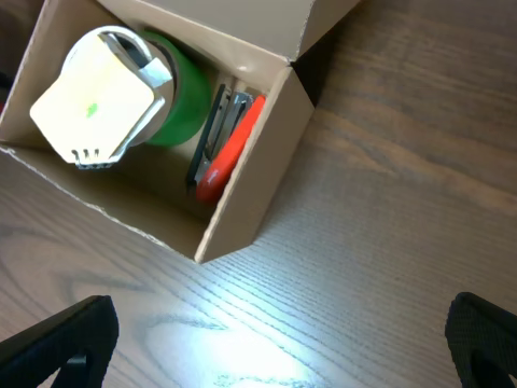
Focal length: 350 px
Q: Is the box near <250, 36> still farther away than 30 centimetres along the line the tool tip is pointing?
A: no
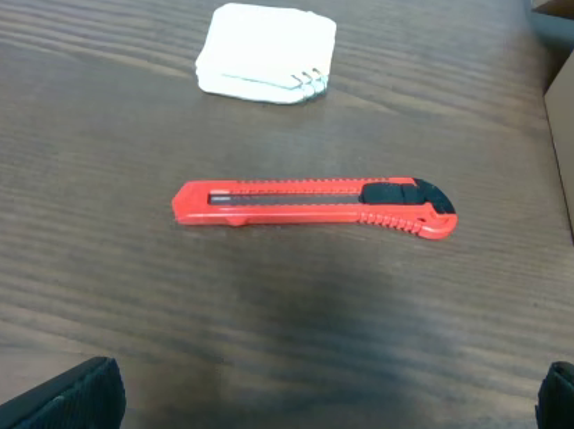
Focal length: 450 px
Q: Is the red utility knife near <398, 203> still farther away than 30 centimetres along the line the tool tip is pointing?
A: no
